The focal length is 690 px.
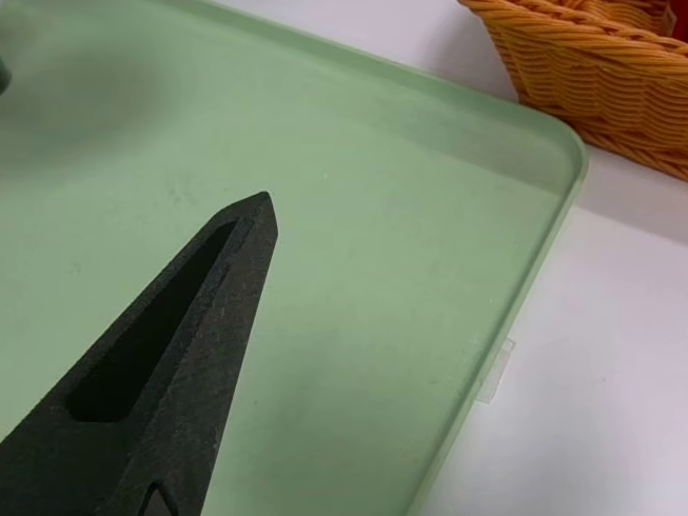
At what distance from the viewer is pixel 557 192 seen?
31.6 cm

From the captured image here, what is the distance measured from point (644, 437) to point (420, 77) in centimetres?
21.8

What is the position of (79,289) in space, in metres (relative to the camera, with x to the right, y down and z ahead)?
(-0.105, 0.013, 0.304)

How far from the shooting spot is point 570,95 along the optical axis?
0.312m

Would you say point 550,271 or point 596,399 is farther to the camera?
point 550,271

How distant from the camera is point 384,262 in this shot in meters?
0.299

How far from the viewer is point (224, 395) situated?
10.1cm

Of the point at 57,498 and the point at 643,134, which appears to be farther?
the point at 643,134

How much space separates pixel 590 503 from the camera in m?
0.227

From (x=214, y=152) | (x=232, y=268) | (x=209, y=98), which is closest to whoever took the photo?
(x=232, y=268)

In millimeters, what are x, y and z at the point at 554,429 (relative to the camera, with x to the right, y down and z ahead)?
(78, 64, 245)

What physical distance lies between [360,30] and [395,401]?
0.816ft

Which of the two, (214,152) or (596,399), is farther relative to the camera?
(214,152)

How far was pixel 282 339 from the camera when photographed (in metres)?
0.280

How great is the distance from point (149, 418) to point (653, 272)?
261 millimetres

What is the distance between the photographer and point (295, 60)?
0.394m

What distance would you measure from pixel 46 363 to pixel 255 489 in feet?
0.320

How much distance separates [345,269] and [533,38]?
0.412ft

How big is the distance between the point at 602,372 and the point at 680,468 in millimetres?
46

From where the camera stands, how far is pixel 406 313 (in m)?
0.281

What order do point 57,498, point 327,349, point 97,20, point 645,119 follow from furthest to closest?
point 97,20, point 645,119, point 327,349, point 57,498

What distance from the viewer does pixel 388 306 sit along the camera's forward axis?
284mm

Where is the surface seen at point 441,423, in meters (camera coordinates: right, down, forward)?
(0.036, 0.061, 0.250)
